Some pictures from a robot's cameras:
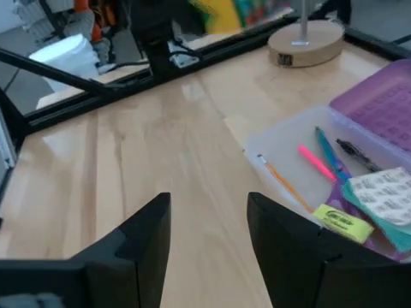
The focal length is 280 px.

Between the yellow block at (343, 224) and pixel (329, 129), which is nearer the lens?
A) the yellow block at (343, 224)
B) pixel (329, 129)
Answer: A
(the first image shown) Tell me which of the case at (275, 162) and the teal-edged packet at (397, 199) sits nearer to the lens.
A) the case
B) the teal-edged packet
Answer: B
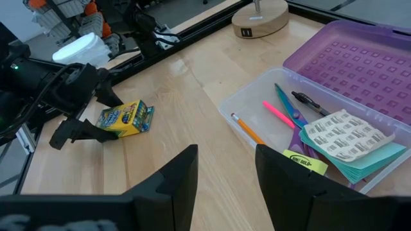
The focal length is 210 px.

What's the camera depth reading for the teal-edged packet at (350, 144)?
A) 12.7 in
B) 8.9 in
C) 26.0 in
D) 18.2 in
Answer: B
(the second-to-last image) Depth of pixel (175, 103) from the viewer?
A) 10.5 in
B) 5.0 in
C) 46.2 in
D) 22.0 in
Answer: D
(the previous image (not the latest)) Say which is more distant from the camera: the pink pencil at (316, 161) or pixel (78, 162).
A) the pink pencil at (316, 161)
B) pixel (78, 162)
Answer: B
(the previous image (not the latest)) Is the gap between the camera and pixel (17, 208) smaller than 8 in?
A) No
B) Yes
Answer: A
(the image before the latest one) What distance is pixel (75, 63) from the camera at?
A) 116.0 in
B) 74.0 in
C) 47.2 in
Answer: B
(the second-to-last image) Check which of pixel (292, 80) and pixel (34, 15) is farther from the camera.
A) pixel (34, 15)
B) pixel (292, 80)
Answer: A
